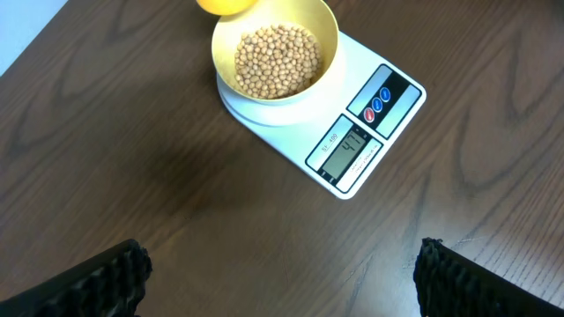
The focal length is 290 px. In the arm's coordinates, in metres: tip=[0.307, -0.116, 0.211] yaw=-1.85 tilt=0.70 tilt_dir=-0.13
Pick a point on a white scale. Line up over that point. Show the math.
White scale: at (333, 131)
Where the gripper would land: (308, 238)
Gap right in the image: about 0.030 m
Gap up in the image: about 0.110 m
Image right, in the arm's axes = (cos(yaw), sin(yaw)) = (cos(-1.85), sin(-1.85)) = (-0.276, -0.961)
Image up, in the arm's axes = (-sin(yaw), cos(yaw)) = (0.961, -0.276)
Move = gap right * image right + gap up * image up = 0.030 * (-0.276, -0.961) + 0.110 * (0.961, -0.276) = (0.097, -0.059) m
New position = tip + move = (0.307, -0.116) + (0.097, -0.059) = (0.404, -0.175) m
Length of the move = sqrt(0.097^2 + (-0.059)^2) = 0.114 m
Already lined up (within 0.02 m)? 0.114 >= 0.02, so no
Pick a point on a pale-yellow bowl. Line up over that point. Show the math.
Pale-yellow bowl: at (308, 13)
Where the gripper would land: (308, 238)
Gap right in the image: about 0.007 m
Gap up in the image: about 0.218 m
Image right, in the arm's axes = (cos(yaw), sin(yaw)) = (cos(-1.85), sin(-1.85)) = (-0.276, -0.961)
Image up, in the arm's axes = (-sin(yaw), cos(yaw)) = (0.961, -0.276)
Move = gap right * image right + gap up * image up = 0.007 * (-0.276, -0.961) + 0.218 * (0.961, -0.276) = (0.208, -0.067) m
New position = tip + move = (0.307, -0.116) + (0.208, -0.067) = (0.515, -0.183) m
Length of the move = sqrt(0.208^2 + (-0.067)^2) = 0.219 m
Already lined up (within 0.02 m)? 0.219 >= 0.02, so no
